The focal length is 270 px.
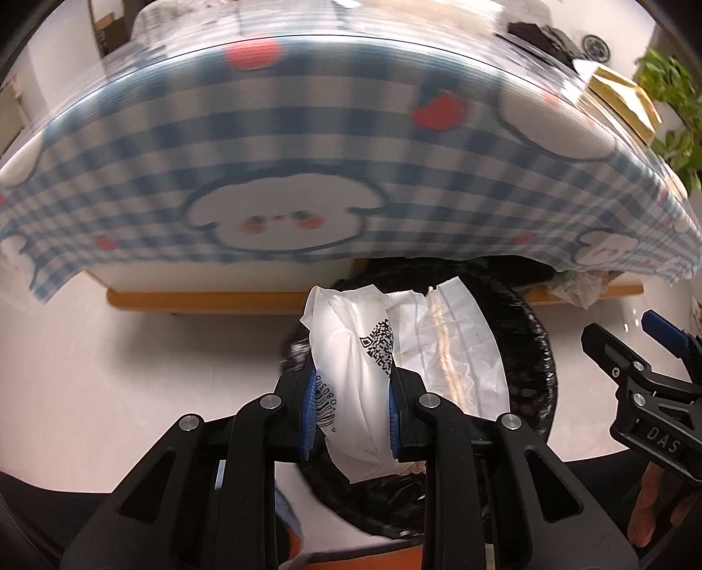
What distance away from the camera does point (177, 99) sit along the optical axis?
74 mm

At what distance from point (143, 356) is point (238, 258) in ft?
1.455

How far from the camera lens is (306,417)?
0.075 meters

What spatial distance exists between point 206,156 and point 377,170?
3.37 inches

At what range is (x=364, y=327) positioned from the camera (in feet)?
0.368

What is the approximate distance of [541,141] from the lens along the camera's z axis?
0.320 feet

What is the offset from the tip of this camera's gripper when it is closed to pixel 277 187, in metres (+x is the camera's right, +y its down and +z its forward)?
(-0.038, -0.088, 0.002)

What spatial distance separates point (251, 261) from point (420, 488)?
293mm

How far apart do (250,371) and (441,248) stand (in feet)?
1.290

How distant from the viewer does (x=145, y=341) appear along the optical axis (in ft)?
1.446

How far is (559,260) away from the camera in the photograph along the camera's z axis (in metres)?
0.229

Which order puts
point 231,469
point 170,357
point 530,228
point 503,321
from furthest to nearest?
point 170,357
point 503,321
point 530,228
point 231,469

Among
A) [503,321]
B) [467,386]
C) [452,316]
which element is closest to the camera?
[467,386]

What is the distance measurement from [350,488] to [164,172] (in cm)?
26.6

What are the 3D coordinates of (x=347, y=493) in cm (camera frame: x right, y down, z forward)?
(-0.1, 17.3, 17.8)

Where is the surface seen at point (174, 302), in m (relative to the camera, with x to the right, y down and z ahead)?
(-0.246, 0.021, 0.325)

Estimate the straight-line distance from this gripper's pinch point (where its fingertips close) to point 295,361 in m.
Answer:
0.098

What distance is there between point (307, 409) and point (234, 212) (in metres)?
0.122

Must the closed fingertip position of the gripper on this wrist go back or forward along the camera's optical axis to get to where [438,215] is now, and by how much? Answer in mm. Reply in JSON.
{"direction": "forward", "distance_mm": 31}

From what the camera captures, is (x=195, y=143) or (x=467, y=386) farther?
(x=467, y=386)

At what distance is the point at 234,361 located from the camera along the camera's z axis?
45.1cm

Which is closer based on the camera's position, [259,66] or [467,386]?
[259,66]

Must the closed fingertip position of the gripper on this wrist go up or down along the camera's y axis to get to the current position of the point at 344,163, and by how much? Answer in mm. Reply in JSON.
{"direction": "up", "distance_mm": 95}

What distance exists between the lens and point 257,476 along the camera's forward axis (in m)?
0.047

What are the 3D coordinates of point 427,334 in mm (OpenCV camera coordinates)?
(42, 25, 138)

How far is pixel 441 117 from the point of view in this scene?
9.6cm

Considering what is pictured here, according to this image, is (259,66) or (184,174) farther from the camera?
(184,174)
